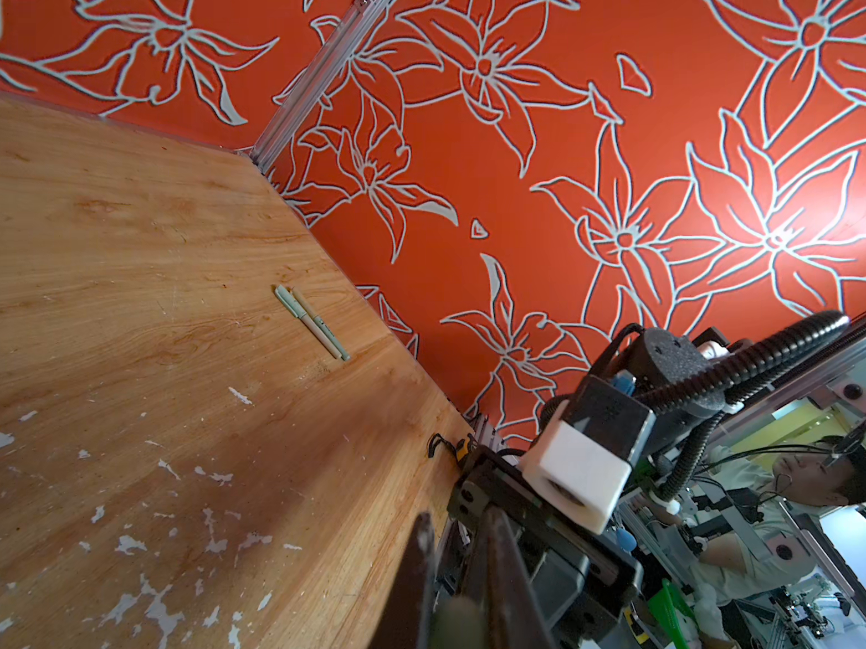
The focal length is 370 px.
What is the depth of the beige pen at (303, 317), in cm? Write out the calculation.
Actual size ≈ 13.9 cm
Endpoints: (275, 287), (341, 357)
Size in pixels = √((341 - 275)² + (357 - 287)²) = 96 px
Depth = focal length · actual size / size in pixels = 370 · 13.9 / 96 = 53.6 cm
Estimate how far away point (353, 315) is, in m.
0.697
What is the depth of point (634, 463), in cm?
14.0
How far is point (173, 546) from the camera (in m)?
0.286
